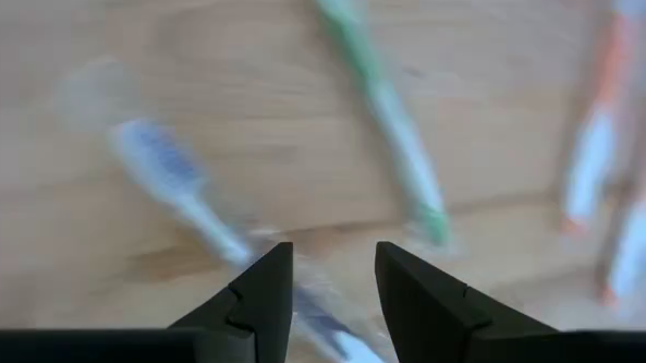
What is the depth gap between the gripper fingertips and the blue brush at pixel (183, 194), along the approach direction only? Approx. 2.9 cm
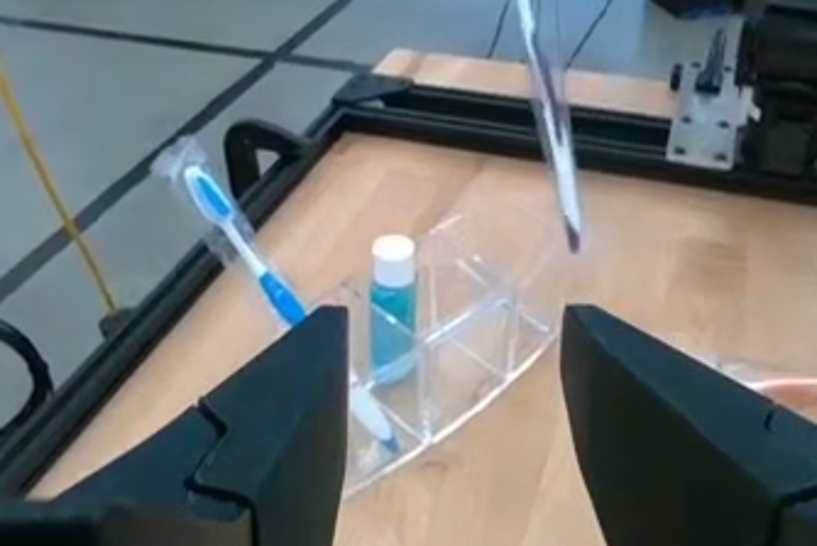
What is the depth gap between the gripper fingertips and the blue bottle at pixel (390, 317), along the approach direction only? Approx. 29.5 cm
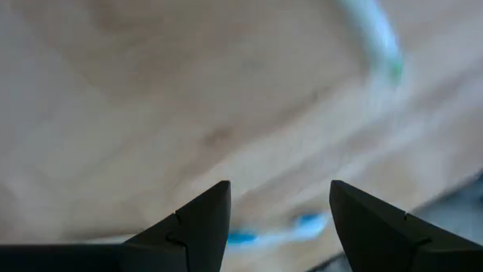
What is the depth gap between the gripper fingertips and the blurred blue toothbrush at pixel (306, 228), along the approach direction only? Approx. 11.9 cm
